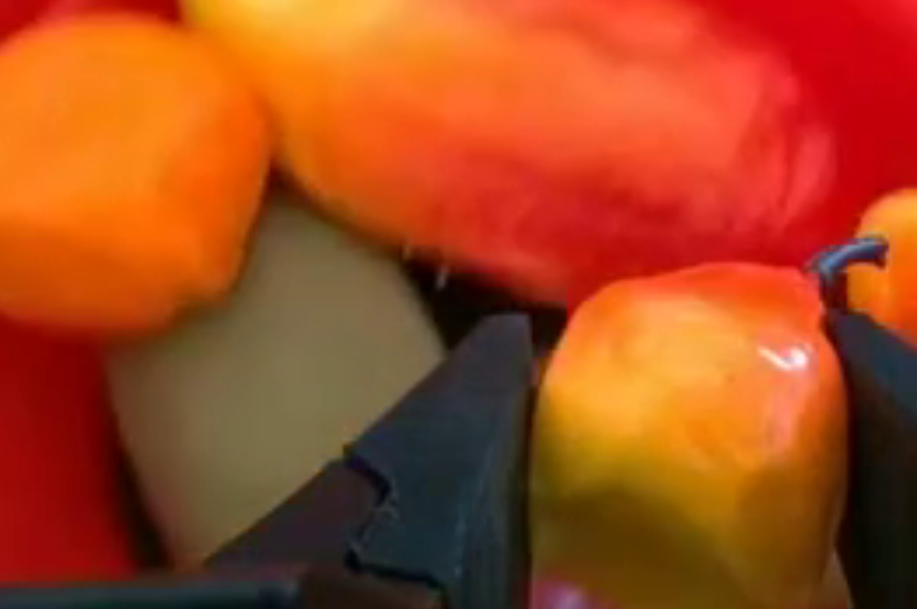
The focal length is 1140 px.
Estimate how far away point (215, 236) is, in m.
0.147
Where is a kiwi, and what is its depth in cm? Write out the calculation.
Pixel: (271, 376)
Endpoints: (136, 481), (385, 255)
Apparent size = √((385 − 136)² + (481 − 255)²) = 336 px
Physical size ≈ 4.5 cm
Depth = focal length × physical size ÷ apparent size = 1140 × 4.5 ÷ 336 = 15.3 cm
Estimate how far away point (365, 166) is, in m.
0.158
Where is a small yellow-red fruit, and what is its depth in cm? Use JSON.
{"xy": [694, 435], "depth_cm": 8.7}
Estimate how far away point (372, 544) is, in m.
0.064
